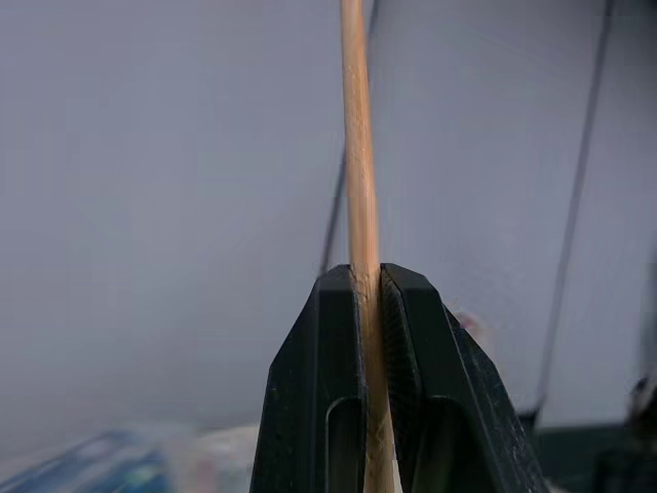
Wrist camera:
Q: what is distance of the surface at column 416, row 366 to the camera
[A] 6.4 cm [B] 3.3 cm [C] 24.9 cm [D] 12.7 cm
A: [A]
Q: Is it the surface at column 317, row 338 or the surface at column 450, row 20 that's farther from the camera?
[A] the surface at column 450, row 20 [B] the surface at column 317, row 338
A: [A]
Q: I want to know how far the surface at column 448, row 43 is from the camera.
[A] 81.5 cm [B] 148.7 cm
A: [A]
Q: What distance is the surface at column 377, row 418 from the camera at?
[A] 4.1 cm [B] 8.2 cm [C] 2.9 cm [D] 5.8 cm
A: [B]
Q: Report the point-to-point distance between the surface at column 377, row 418 and the surface at column 416, row 366.
A: 2.4 cm.
Q: Range to the surface at column 408, row 299?
[A] 1.1 cm [B] 7.5 cm [C] 3.9 cm [D] 2.0 cm
A: [B]
Q: camera to the surface at column 282, row 379 distance pls
[A] 6.4 cm [B] 28.8 cm [C] 13.6 cm [D] 3.0 cm
A: [A]
Q: What distance is there between the surface at column 408, row 299 and the surface at column 282, row 379?
[A] 2.7 cm [B] 1.4 cm
A: [A]
